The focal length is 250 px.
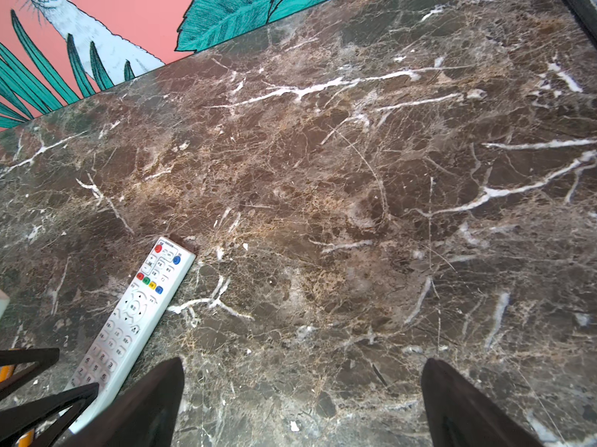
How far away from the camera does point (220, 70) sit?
383mm

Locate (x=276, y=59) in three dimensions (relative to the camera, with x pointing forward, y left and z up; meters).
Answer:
(0.356, 0.030, 0.213)

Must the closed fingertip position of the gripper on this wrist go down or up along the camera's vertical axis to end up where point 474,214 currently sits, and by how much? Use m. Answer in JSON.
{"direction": "up", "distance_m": 0.060}

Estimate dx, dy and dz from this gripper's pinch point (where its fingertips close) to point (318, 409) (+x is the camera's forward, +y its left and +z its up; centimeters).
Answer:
(10.6, -1.6, -8.8)

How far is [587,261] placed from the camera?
0.599ft

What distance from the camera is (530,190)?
210 mm

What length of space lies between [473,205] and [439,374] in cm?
18.5

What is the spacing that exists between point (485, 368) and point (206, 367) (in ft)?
0.767

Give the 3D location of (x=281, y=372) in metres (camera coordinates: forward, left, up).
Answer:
(0.216, 0.015, -0.123)

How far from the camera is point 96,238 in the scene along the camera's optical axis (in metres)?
0.337

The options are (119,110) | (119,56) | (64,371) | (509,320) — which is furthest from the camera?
(119,56)

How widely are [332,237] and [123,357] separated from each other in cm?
23.4

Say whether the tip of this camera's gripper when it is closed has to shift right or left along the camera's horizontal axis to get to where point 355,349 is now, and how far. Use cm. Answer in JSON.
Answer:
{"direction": "right", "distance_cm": 4.8}

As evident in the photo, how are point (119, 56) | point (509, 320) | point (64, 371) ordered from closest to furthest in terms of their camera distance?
1. point (509, 320)
2. point (64, 371)
3. point (119, 56)

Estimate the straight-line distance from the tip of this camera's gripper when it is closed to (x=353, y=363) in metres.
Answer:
0.131

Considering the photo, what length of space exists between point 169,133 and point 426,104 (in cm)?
33.6

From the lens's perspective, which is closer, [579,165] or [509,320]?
[509,320]

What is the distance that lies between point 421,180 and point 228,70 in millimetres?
312

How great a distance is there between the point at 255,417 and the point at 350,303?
12.2 cm

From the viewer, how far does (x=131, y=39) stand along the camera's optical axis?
432 mm

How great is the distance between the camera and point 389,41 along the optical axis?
0.309 meters

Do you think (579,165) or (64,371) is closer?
(579,165)

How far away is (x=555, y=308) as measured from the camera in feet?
0.586

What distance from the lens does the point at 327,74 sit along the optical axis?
320 mm

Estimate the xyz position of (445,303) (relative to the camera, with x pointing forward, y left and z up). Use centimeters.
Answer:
(19.9, -11.9, -6.0)

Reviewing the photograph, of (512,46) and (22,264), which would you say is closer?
(512,46)

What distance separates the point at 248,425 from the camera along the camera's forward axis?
209mm
